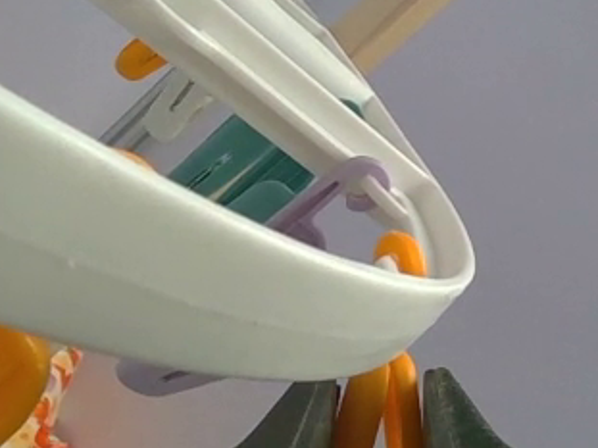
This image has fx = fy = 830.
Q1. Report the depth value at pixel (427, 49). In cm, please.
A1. 85.4 centimetres

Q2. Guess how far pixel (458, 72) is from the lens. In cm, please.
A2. 83.5 centimetres

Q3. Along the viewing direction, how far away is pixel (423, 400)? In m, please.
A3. 0.122 metres

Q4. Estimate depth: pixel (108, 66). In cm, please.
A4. 87.1 centimetres

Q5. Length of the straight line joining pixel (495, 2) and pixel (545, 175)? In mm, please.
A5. 191 millimetres

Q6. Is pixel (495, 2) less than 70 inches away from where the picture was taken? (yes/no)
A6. yes

